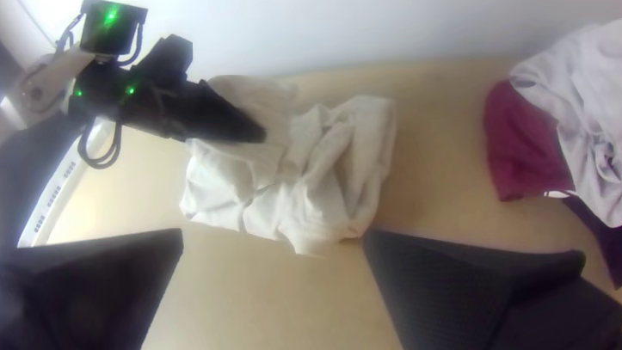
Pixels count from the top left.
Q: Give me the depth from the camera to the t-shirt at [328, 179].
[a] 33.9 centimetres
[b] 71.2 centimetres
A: [a]
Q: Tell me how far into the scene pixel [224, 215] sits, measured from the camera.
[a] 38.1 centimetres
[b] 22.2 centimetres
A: [a]
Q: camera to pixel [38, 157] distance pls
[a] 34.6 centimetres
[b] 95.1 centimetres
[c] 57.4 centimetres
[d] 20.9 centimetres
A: [b]
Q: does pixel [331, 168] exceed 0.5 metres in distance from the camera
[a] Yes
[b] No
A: [b]
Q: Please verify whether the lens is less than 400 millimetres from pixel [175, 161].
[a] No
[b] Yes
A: [a]
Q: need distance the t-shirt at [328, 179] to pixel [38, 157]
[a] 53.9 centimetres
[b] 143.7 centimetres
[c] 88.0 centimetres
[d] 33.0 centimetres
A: [b]
